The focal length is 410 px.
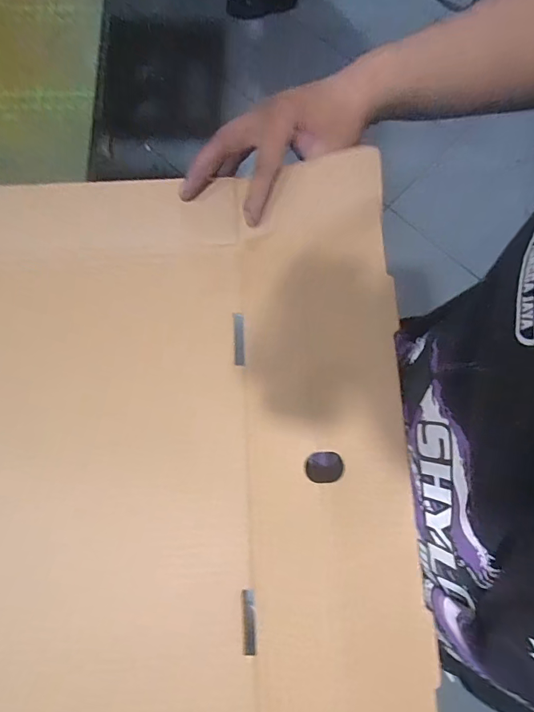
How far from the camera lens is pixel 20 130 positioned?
0.380 metres

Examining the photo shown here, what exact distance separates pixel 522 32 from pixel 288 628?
0.415m

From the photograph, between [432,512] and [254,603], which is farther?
[254,603]

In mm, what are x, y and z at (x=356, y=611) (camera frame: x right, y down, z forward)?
(55, 155, 231)

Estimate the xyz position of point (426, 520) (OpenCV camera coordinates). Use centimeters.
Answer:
(8.7, 9.1, 21.5)

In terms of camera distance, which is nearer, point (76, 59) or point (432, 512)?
point (432, 512)

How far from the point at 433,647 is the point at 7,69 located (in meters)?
0.561

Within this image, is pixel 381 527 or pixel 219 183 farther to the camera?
pixel 219 183

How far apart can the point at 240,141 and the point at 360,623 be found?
1.097ft

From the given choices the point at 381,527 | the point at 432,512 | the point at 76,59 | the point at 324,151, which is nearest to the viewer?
the point at 432,512

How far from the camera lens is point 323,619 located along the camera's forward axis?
0.237 m

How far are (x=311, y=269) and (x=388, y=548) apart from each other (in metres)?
0.192

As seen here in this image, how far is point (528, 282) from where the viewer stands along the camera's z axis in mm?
185

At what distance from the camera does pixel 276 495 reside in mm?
266

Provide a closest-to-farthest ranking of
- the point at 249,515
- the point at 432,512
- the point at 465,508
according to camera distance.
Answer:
the point at 465,508
the point at 432,512
the point at 249,515

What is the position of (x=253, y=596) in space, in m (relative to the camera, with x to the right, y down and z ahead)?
(-0.009, 0.162, 0.256)

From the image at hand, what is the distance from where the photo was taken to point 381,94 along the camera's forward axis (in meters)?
0.302

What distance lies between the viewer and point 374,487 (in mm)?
242

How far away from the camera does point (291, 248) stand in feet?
1.024

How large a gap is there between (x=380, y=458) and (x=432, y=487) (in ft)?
0.117

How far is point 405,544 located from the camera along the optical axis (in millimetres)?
228

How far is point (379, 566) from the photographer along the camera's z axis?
9.12 inches

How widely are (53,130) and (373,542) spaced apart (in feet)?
1.406
